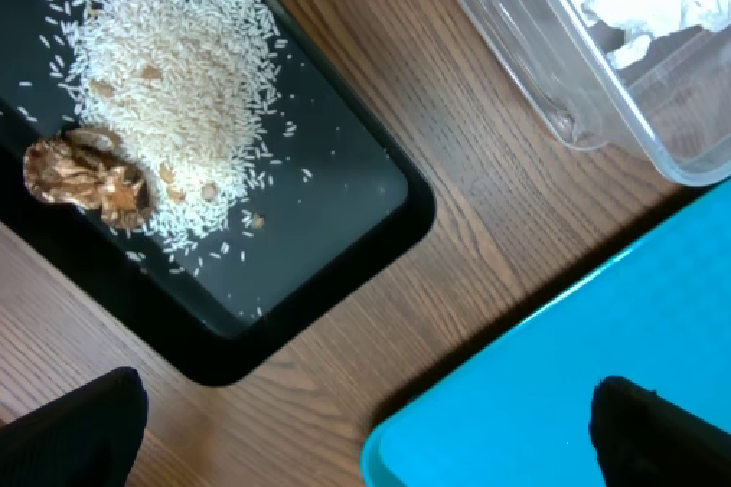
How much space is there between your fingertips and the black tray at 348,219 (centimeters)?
The fingertips are 20.5 centimeters from the black tray at 348,219.

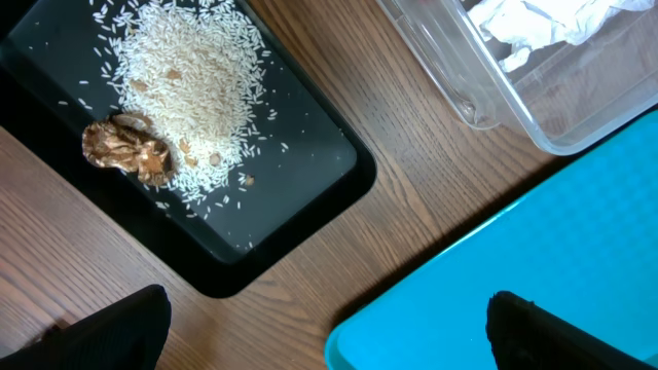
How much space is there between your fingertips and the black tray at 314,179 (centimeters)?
The fingertips are 20.5 centimeters from the black tray at 314,179.

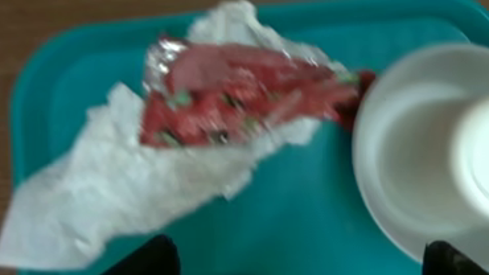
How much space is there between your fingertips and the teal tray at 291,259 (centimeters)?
The fingertips are 17.1 centimeters from the teal tray at 291,259.

